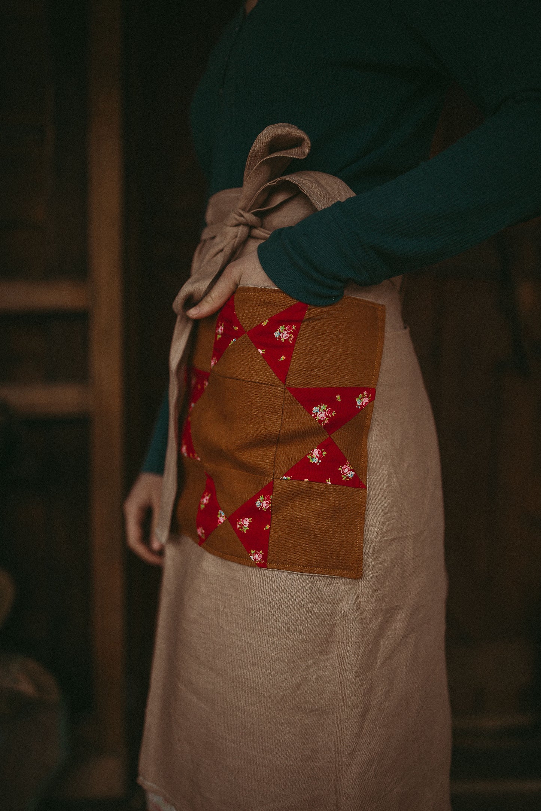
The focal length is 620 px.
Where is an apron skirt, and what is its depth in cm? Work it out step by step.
Pixel: (317, 645)
Endpoints: (236, 808), (398, 297)
Size in the image = √((398 − 236)² + (808 − 297)²) = 536 px
True size ≈ 62.8 cm
Distance = focal length × true size ÷ size in the image = 620 × 62.8 ÷ 536 = 72.6 cm
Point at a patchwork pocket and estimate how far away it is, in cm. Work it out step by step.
Pixel: (280, 431)
Endpoints: (269, 567), (293, 299)
Size in the image = √((293 − 269)² + (567 − 299)²) = 269 px
True size ≈ 30.2 cm
Distance = focal length × true size ÷ size in the image = 620 × 30.2 ÷ 269 = 69.6 cm
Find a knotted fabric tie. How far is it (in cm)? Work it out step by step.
Pixel: (214, 263)
Endpoints: (156, 533), (276, 124)
Size in the image = √((276 − 156)² + (533 − 124)²) = 426 px
True size ≈ 50.8 cm
Distance = focal length × true size ÷ size in the image = 620 × 50.8 ÷ 426 = 73.9 cm
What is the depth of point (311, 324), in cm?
68.8
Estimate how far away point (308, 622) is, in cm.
69.2
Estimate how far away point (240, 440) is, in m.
0.70
